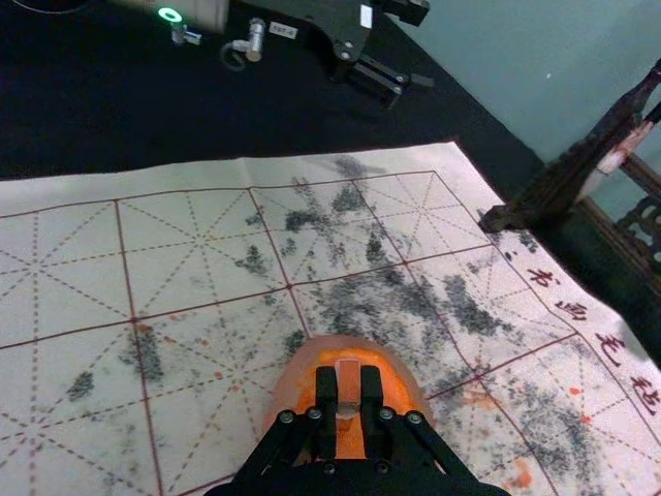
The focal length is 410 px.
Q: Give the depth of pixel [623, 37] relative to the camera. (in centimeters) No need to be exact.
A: 40 centimeters
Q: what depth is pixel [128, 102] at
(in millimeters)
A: 365 millimeters
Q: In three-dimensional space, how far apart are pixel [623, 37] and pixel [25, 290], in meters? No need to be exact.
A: 0.54 meters
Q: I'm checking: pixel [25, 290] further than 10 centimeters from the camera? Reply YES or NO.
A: YES
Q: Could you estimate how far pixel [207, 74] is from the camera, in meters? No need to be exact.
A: 0.43 meters
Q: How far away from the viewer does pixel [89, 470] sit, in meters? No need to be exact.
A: 0.19 meters
